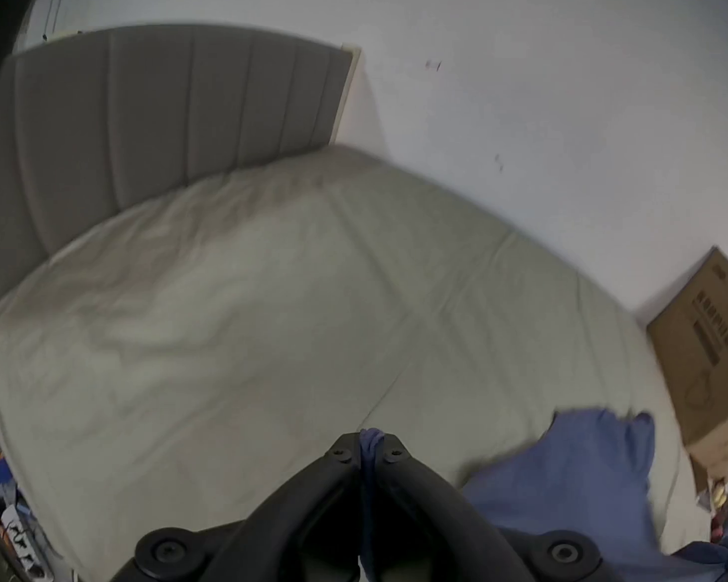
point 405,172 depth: 0.923 metres
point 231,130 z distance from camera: 0.543 metres
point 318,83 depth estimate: 0.706 metres
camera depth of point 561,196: 0.784 metres
